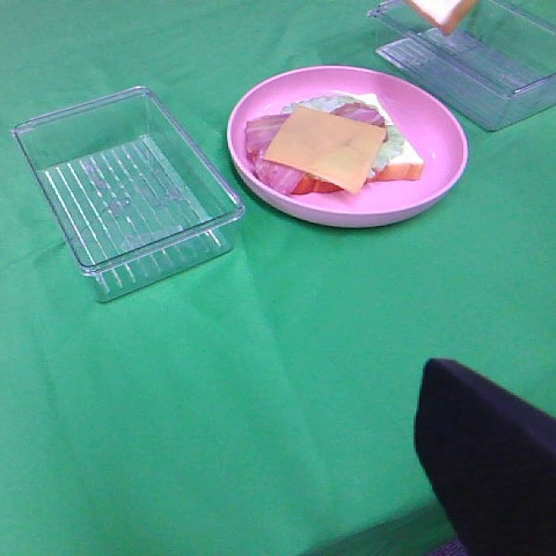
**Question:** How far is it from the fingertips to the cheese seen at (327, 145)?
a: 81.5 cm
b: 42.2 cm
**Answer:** b

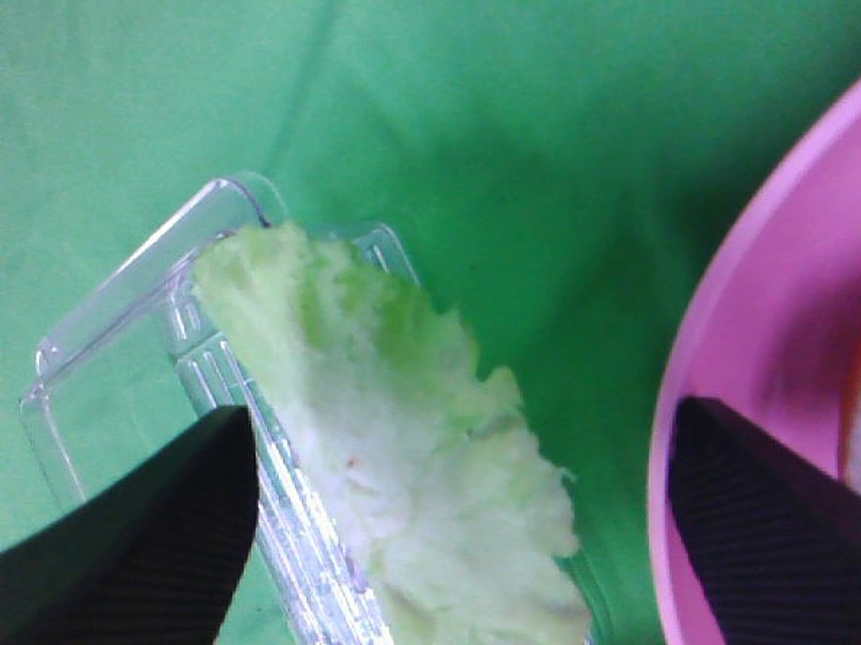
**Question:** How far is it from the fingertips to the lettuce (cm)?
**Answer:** 1.0 cm

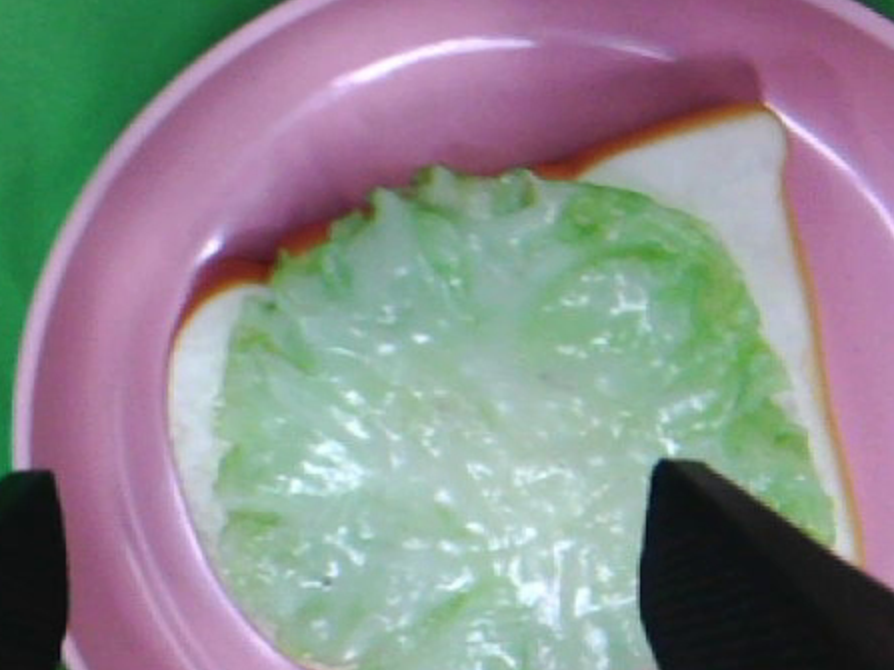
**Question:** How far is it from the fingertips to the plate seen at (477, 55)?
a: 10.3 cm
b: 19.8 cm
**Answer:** a

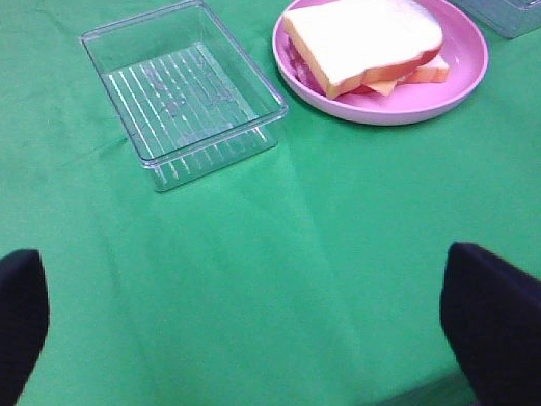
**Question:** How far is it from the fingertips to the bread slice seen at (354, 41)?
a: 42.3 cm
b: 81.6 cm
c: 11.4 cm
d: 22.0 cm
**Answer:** a

